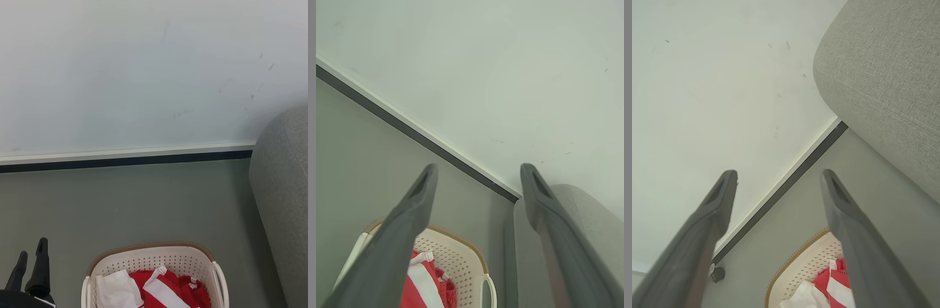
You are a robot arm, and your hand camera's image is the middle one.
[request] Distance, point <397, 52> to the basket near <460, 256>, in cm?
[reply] 57.0cm
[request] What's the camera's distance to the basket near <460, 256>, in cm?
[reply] 50.6cm
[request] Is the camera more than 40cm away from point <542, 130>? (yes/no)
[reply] Yes
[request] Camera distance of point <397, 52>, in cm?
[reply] 57.9cm
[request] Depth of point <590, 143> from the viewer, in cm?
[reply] 71.0cm
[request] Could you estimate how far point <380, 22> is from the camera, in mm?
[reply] 537mm
